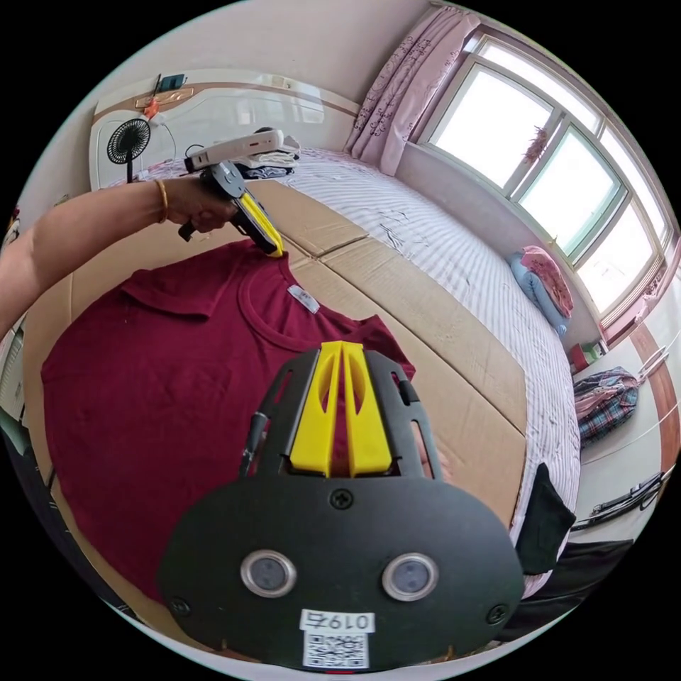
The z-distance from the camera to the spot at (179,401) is 32.0 centimetres.
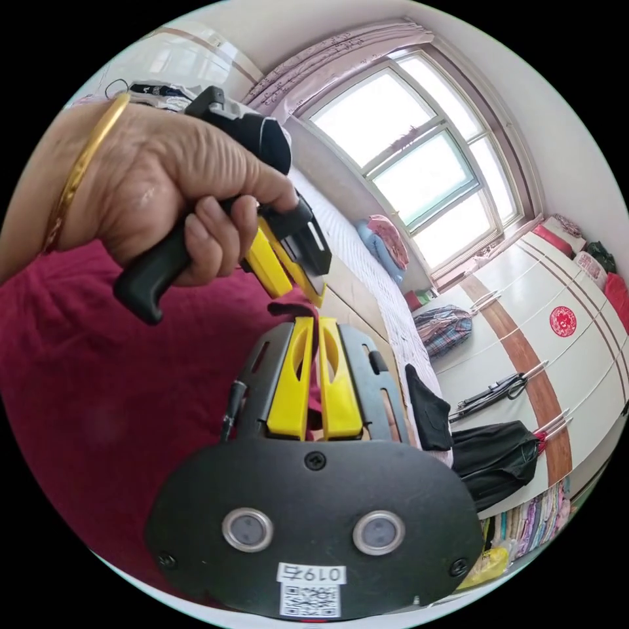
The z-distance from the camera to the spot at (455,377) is 255.9 centimetres.
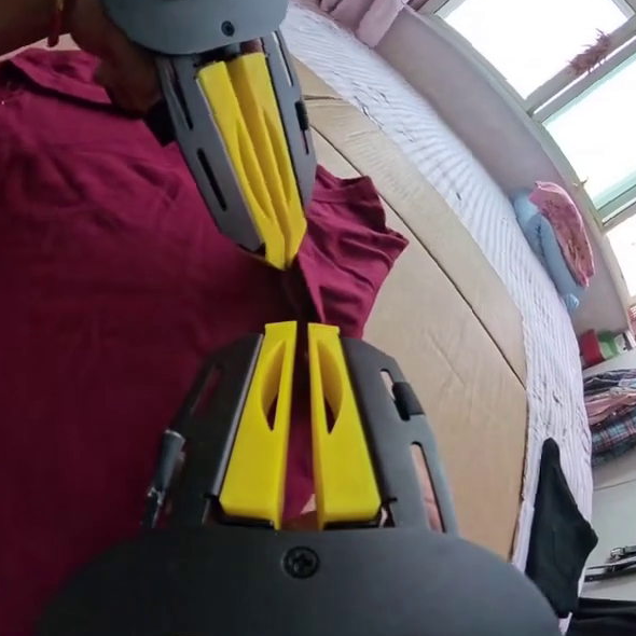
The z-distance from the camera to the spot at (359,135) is 87.8 centimetres.
